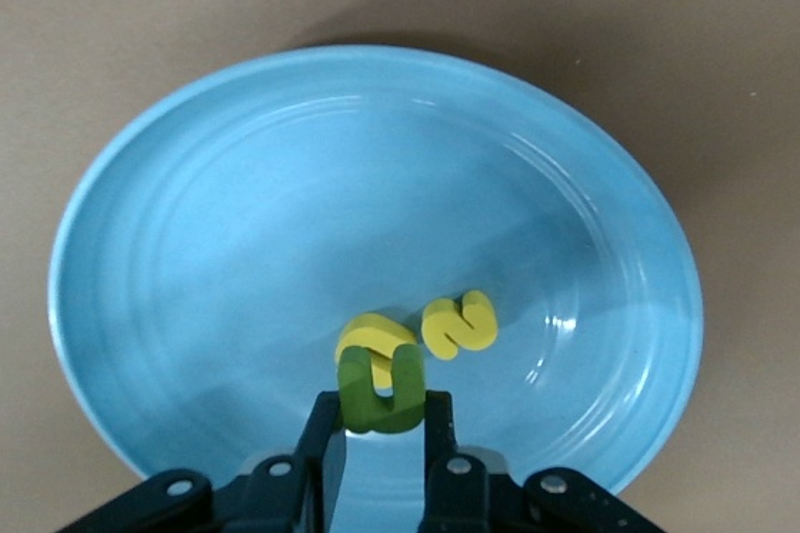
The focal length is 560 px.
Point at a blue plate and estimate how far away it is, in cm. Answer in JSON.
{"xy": [243, 236], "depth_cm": 17.5}
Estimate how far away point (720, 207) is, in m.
0.172
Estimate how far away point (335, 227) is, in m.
0.173
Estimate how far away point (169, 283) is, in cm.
18.2
